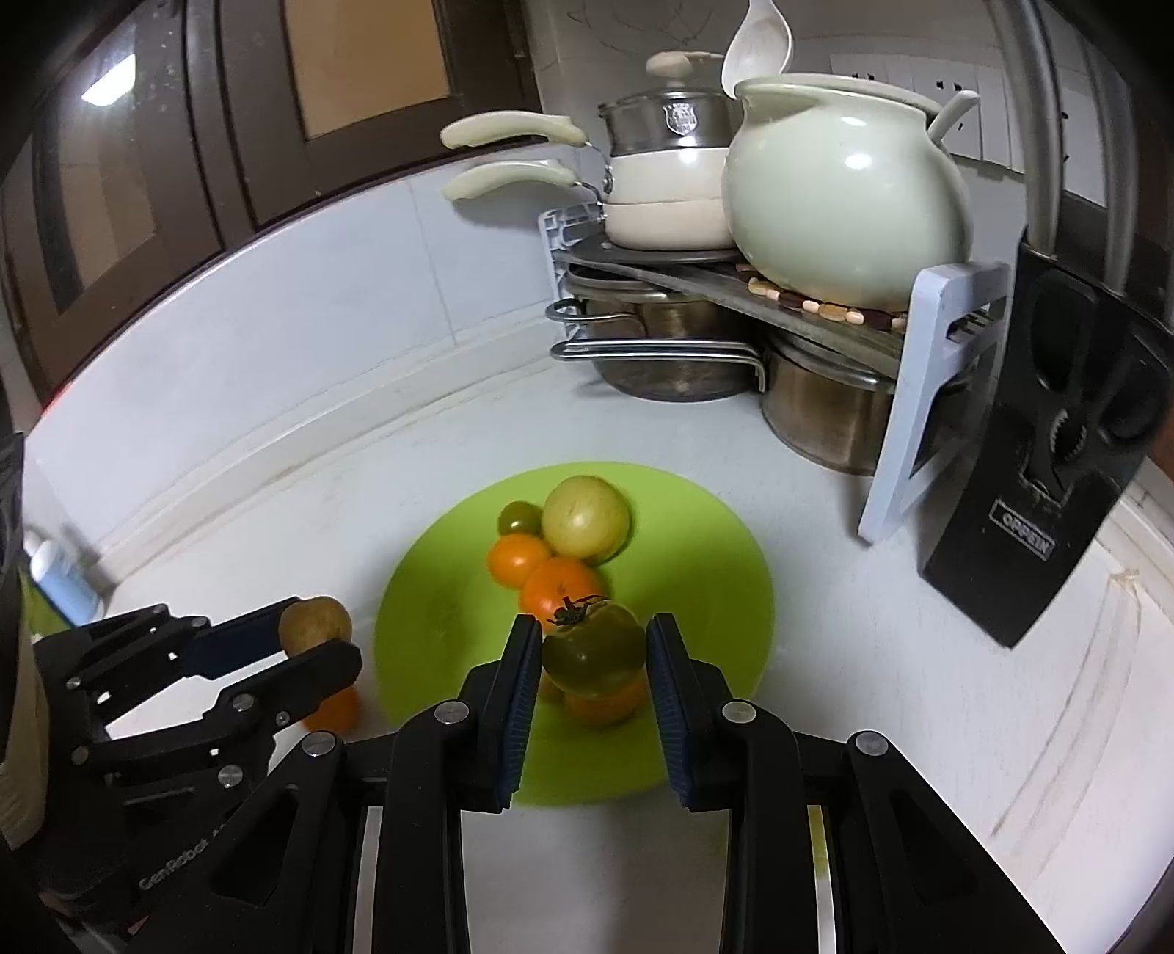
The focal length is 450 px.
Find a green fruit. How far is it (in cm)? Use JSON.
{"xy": [593, 654], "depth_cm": 11.2}
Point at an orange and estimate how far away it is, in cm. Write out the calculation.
Pixel: (515, 555)
Edges: (494, 579), (535, 536)
Span in the image = √((535 − 494)² + (579 − 536)²) = 59 px
True span ≈ 3.3 cm
Depth = focal length × true span ÷ span in the image = 450 × 3.3 ÷ 59 = 25.2 cm
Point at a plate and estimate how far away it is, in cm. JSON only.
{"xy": [690, 561], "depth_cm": 25.0}
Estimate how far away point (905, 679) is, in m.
0.179
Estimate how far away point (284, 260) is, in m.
0.319
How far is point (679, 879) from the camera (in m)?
0.137
